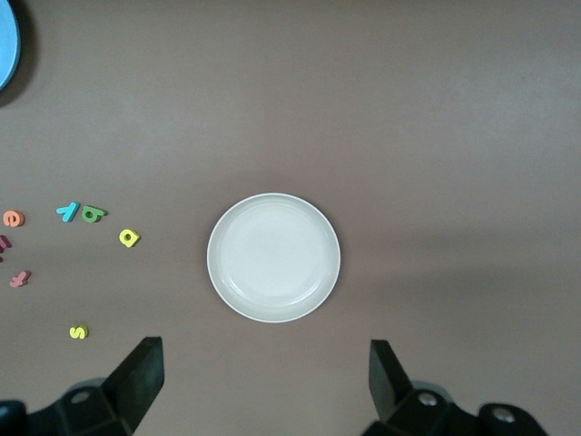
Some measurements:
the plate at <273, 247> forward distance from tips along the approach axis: 37.5 cm.
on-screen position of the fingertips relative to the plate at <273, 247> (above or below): Below.
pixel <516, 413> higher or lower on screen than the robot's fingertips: Lower.
